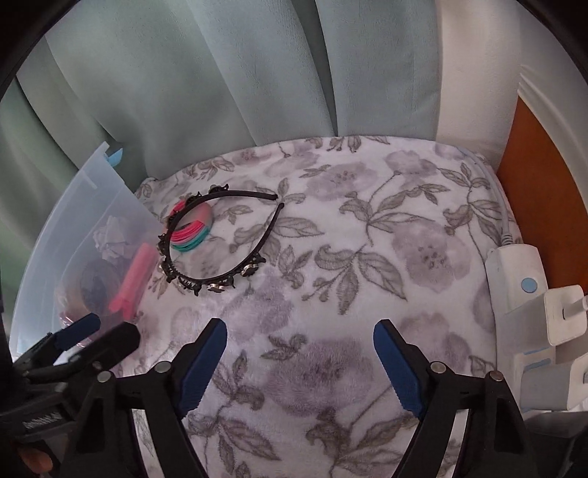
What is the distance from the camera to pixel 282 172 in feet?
0.85

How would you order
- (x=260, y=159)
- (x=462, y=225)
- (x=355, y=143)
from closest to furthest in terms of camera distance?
(x=462, y=225), (x=355, y=143), (x=260, y=159)

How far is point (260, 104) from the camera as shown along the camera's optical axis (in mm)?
213

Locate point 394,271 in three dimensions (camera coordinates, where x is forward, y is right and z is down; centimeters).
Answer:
(16.1, 7.4, 1.0)

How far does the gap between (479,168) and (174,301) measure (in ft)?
1.24

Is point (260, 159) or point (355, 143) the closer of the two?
point (355, 143)

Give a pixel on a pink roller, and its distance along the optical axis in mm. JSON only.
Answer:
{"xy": [134, 281], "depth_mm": 225}

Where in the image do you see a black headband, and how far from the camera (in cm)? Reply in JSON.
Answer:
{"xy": [270, 228], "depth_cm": 21.4}

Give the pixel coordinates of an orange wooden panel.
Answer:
[540, 184]

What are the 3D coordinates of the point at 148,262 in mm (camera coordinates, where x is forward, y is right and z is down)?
(243, -193, 6)

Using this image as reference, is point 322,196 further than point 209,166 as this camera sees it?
No

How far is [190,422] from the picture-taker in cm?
14.0

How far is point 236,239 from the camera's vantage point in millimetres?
225

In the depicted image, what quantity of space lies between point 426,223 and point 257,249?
154 millimetres

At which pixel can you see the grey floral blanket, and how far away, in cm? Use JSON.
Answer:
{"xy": [368, 257], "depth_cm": 17.3}

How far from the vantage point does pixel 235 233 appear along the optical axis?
23.0 cm

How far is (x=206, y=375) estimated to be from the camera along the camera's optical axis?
7.8 cm

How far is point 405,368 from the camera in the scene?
71 mm

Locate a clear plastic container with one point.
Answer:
[73,228]

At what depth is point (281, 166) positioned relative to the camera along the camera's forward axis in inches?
10.36

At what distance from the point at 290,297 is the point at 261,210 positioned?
0.351 feet

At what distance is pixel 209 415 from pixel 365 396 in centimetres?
12.5
